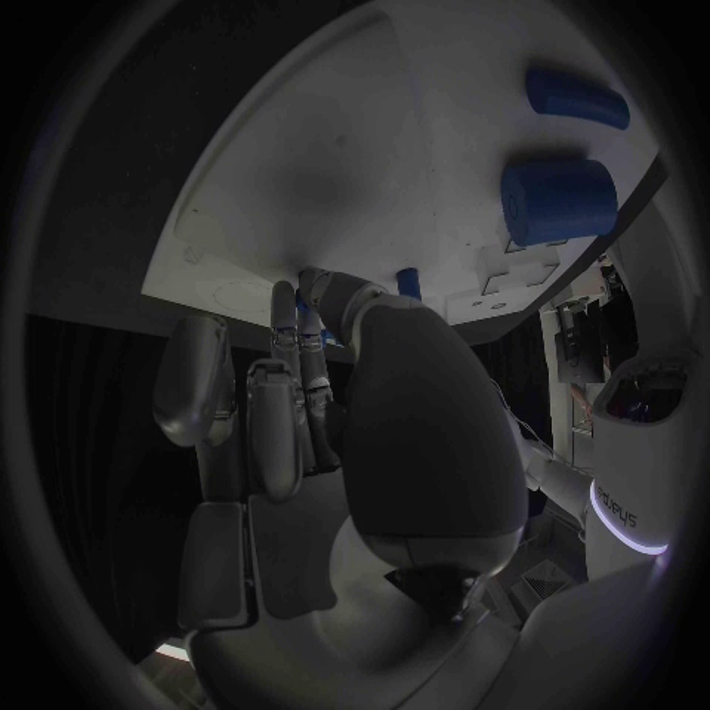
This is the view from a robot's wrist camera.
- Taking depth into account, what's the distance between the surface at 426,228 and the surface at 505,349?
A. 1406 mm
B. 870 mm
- A
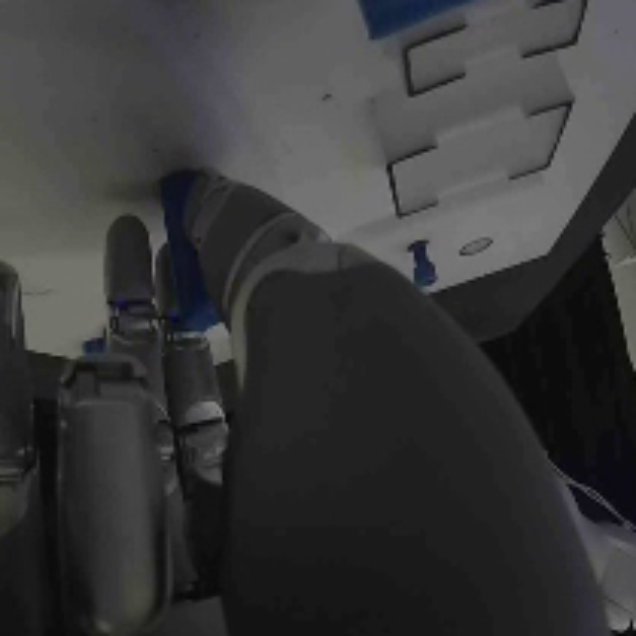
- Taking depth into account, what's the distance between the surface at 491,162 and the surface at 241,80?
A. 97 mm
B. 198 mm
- A
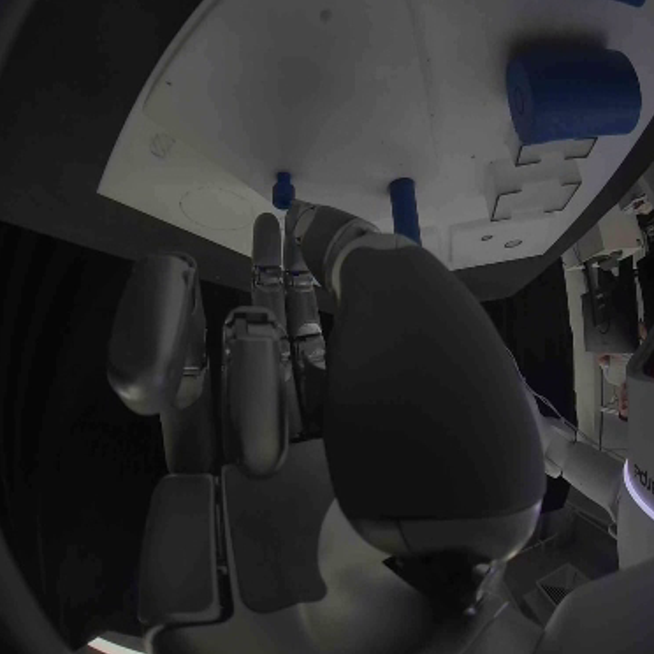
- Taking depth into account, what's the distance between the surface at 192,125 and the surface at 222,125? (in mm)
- 14 mm
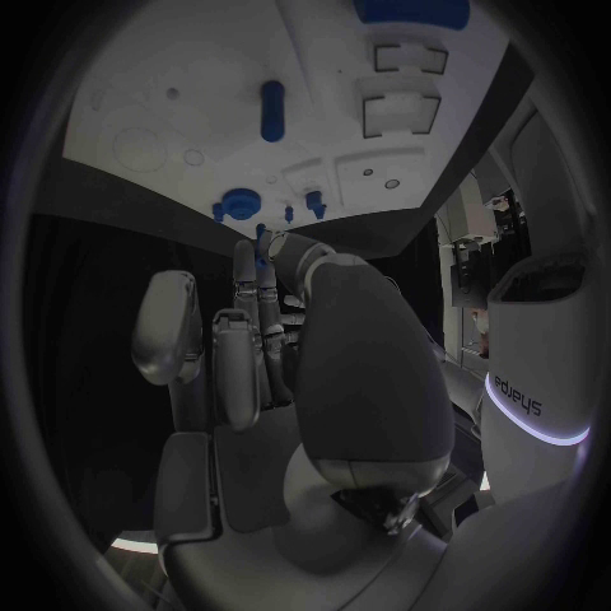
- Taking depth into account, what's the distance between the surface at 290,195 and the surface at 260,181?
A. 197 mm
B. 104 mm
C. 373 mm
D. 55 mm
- D
